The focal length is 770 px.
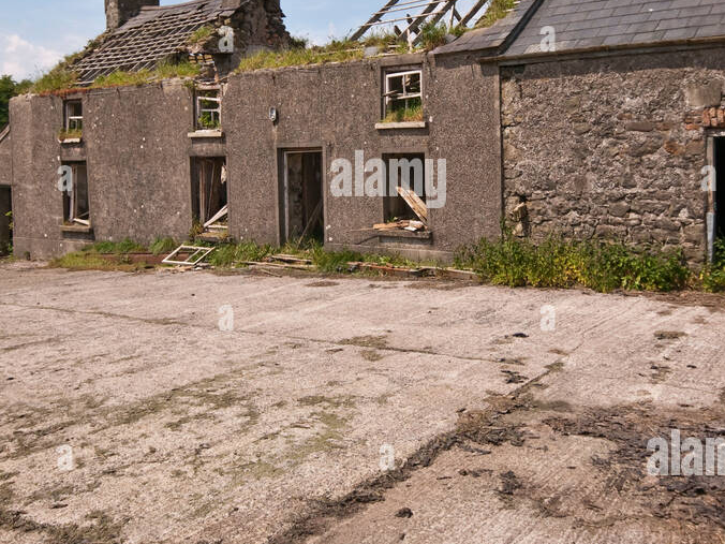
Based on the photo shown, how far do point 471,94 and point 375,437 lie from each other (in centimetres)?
866

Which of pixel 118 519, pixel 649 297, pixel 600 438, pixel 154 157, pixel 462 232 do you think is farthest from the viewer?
pixel 154 157

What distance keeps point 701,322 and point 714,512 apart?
520 centimetres

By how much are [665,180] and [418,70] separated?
191 inches

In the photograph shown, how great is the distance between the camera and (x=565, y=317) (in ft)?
31.8

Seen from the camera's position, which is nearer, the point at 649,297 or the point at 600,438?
the point at 600,438

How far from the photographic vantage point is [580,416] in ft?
19.5

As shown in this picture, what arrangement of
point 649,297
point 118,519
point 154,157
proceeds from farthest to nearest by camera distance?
point 154,157 → point 649,297 → point 118,519

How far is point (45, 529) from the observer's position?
454 centimetres

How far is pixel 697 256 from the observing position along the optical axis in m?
11.1

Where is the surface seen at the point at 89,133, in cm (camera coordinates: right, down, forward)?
(-671, -343, 1914)

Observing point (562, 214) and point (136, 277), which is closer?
point (562, 214)

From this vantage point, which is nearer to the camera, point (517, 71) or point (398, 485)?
point (398, 485)

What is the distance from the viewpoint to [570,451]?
5295 millimetres

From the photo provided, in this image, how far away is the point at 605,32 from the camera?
11808mm

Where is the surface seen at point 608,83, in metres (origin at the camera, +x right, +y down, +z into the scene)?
(3.80, -2.91, 11.67)

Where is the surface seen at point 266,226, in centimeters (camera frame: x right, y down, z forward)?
(-199, -95, 1614)

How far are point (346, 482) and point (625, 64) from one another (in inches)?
351

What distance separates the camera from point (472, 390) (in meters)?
6.74

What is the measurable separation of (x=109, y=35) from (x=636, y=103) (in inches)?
650

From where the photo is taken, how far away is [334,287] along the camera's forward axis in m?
13.0

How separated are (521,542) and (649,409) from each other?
241 centimetres

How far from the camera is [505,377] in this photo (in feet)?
23.2
